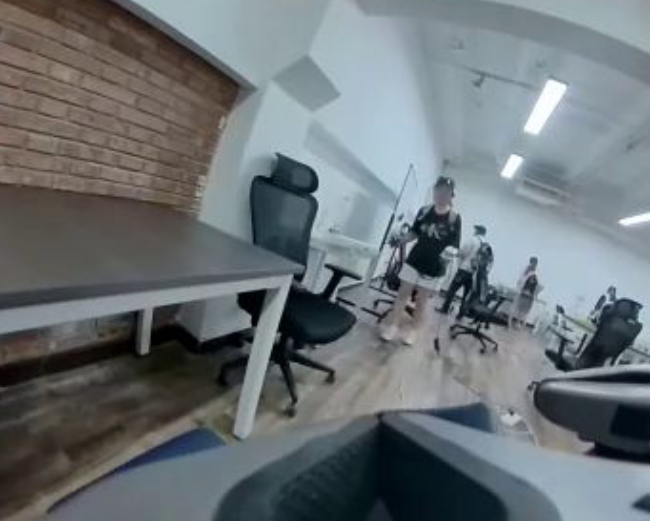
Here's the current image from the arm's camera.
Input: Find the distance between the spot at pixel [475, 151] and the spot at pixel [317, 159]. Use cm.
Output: It's about 411.0 cm.
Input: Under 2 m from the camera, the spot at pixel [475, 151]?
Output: nope
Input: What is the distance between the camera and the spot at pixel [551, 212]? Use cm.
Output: 419.4 cm or so.
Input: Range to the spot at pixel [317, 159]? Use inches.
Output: 81.5 in or so.
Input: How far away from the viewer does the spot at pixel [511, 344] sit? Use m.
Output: The depth is 3.400 m.
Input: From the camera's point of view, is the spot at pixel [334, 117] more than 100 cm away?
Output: yep
